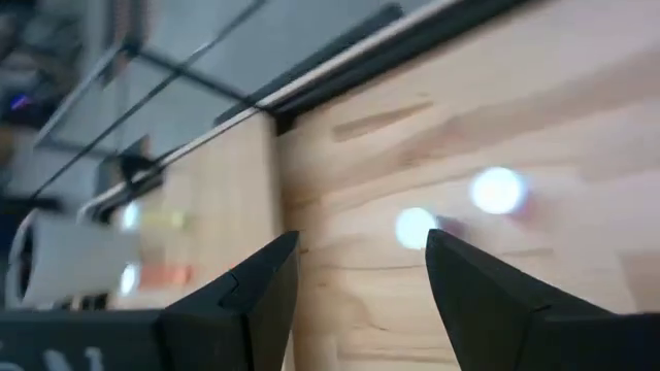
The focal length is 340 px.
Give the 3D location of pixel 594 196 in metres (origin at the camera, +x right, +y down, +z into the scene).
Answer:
(0.161, 0.007, 0.207)

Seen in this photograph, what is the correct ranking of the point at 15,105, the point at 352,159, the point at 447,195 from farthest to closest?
the point at 15,105
the point at 352,159
the point at 447,195

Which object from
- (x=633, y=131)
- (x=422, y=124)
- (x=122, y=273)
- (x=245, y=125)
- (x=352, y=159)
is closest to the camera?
(x=633, y=131)

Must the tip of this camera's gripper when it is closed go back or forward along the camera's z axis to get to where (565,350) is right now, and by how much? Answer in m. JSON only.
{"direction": "back", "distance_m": 0.059}

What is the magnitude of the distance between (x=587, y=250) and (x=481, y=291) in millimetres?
181

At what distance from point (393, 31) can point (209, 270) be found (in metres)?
0.298

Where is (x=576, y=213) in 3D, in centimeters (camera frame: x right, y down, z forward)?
(15.3, 1.8, 21.1)

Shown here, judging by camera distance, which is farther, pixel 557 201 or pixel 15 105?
pixel 15 105

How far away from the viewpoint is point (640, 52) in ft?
0.664

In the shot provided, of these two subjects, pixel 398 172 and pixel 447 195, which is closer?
pixel 447 195

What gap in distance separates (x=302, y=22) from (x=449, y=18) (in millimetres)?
1406

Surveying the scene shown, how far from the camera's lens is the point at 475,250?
8.8 cm

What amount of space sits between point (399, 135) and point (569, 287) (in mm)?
164

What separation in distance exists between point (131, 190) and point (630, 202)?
2.119 feet

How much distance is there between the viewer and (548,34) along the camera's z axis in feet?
0.765

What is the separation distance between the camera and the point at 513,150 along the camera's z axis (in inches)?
9.36

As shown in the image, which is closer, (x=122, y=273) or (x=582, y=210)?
(x=582, y=210)

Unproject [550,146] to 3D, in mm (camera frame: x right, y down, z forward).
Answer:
(145, -26, 224)

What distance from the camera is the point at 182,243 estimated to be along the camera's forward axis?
15.67 inches

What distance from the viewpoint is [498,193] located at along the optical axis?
18.2 cm

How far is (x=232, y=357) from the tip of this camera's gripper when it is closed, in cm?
6.1

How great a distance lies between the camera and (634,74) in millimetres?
203

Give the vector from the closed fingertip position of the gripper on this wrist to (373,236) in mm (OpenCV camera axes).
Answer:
(23, 26, 186)

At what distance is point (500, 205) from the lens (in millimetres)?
181

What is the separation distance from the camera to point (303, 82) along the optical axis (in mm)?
337

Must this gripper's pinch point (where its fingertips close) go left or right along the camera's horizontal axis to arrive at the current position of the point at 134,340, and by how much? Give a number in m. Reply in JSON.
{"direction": "left", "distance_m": 0.032}

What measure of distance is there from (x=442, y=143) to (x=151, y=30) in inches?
109.87
